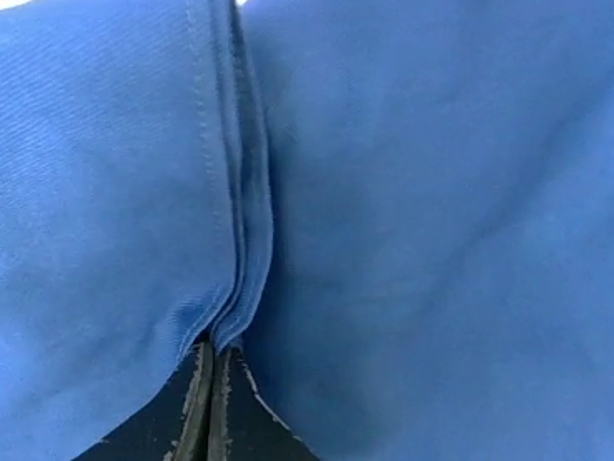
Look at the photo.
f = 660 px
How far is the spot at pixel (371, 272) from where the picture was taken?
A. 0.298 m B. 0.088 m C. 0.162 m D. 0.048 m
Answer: C
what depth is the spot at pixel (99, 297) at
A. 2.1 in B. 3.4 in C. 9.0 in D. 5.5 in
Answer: D
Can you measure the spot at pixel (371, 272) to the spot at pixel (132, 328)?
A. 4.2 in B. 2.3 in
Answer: B
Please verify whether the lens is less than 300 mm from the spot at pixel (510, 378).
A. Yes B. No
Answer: A
